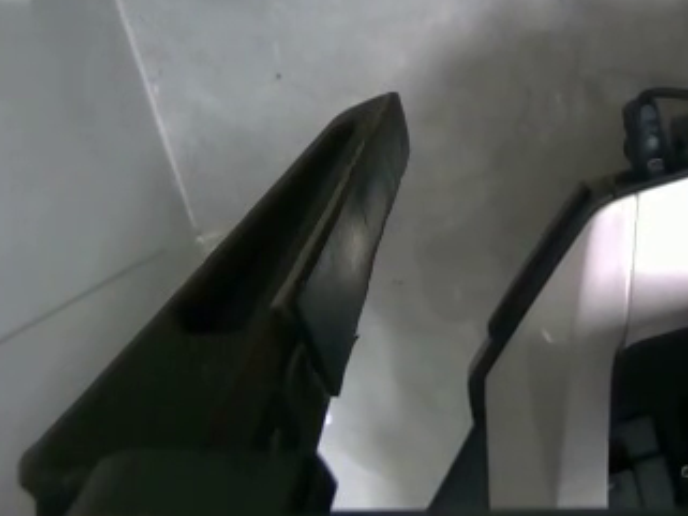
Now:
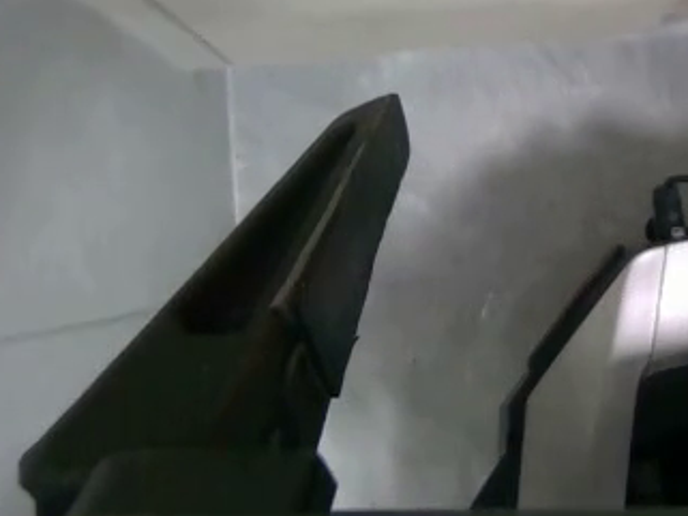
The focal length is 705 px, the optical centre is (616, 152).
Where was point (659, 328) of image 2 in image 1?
[635, 293]
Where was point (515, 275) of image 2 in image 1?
[495, 178]
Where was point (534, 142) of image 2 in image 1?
[498, 18]
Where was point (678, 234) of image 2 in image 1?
[656, 168]
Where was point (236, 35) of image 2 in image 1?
out of view
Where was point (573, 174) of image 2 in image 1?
[550, 53]
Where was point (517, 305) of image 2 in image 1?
[502, 211]
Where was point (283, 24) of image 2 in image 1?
out of view
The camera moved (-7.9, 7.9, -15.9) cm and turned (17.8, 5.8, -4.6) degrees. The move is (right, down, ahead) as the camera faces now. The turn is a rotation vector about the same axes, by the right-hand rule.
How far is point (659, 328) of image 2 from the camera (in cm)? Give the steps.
Same point in image 1: (635, 293)
Lens distortion: small
With the camera's turn undone = (635, 293) rotated by (-17.8, -5.8, 4.6) degrees = (538, 544)
Disparity in y = 544 - 328 = 216 px
Pixels from centre = 544 - 152 = 392 px
Depth = (focal length * move down - pixels from centre * move ahead) / disparity = (705 * 7.9 - 392 * (-15.9)) / 216 = (5569.5 - (-6232.8)) / 216 = 11802.3 / 216 = 54.6 cm
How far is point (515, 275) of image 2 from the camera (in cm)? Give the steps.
Same point in image 1: (495, 178)
Lens distortion: small
With the camera's turn undone = (495, 178) rotated by (-17.8, -5.8, 4.6) degrees = (398, 397)
Disparity in y = 397 - 275 = 122 px
Pixels from centre = 397 - 152 = 245 px
Depth = (focal length * move down - pixels from centre * move ahead) / disparity = (705 * 7.9 - 245 * (-15.9)) / 122 = (5569.5 - (-3895.5)) / 122 = 9465 / 122 = 77.6 cm
